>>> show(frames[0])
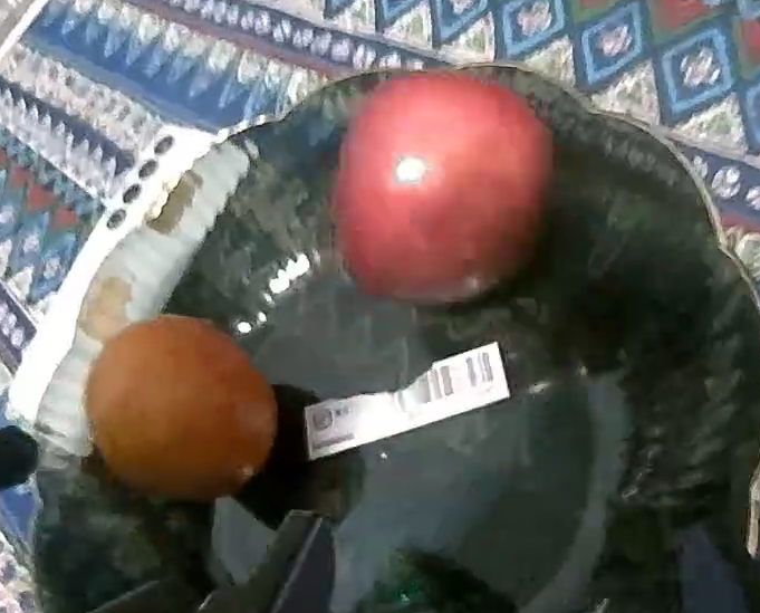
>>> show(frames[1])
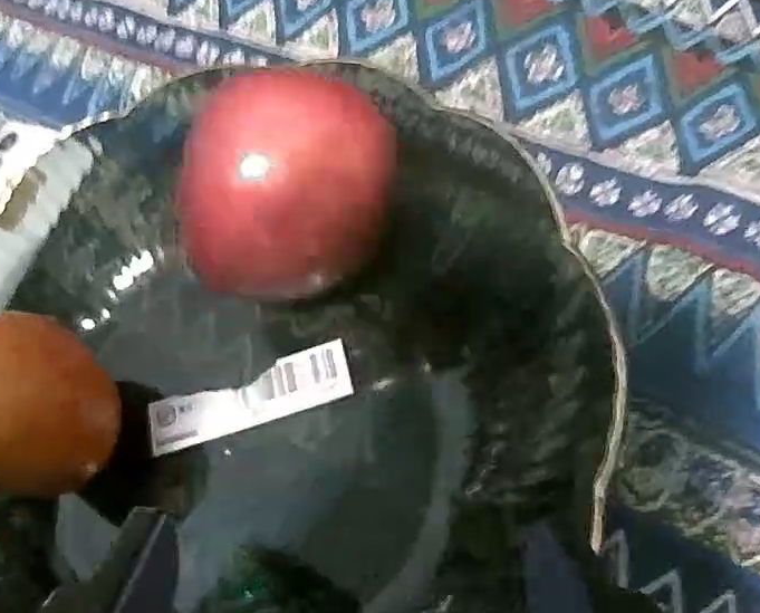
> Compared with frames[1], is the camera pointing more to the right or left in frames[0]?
left
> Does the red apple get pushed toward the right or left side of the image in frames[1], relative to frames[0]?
left
